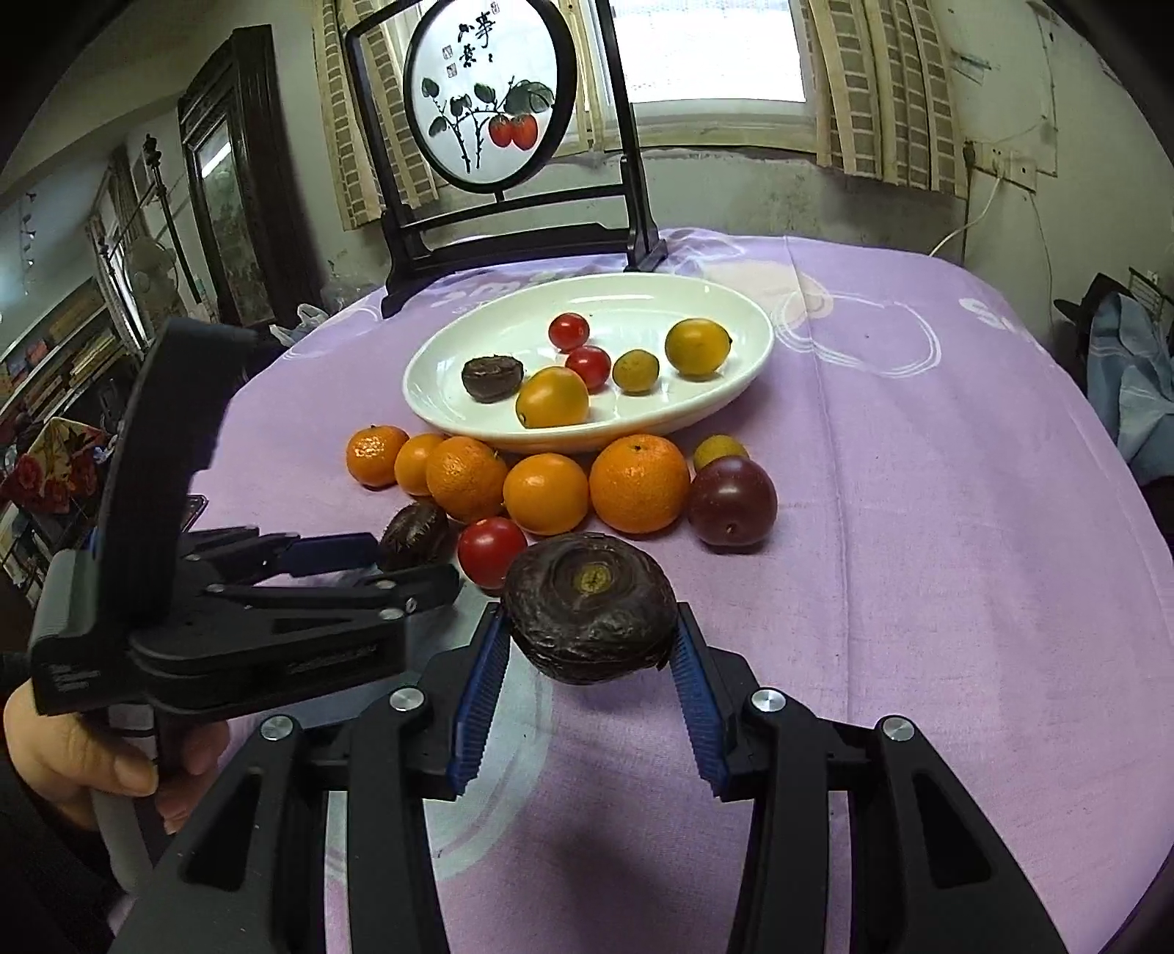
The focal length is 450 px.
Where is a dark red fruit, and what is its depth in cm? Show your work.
Pixel: (731, 508)
Opposite edges: (732, 456), (732, 547)
Size in pixels = 547 - 456 = 91 px
True size ≈ 3.8 cm
Distance from the camera = focal length · true size / size in pixels = 450 · 3.8 / 91 = 18.8 cm
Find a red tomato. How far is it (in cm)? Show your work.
Pixel: (486, 548)
Opposite edges: (469, 578), (506, 519)
Size in pixels = √((506 - 469)² + (578 - 519)²) = 70 px
True size ≈ 2.9 cm
Distance from the camera = focal length · true size / size in pixels = 450 · 2.9 / 70 = 18.6 cm
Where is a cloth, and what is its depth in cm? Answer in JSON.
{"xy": [963, 564], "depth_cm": 15.1}
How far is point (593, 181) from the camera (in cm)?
93.1
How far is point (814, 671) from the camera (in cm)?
14.2
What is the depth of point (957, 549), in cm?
15.7
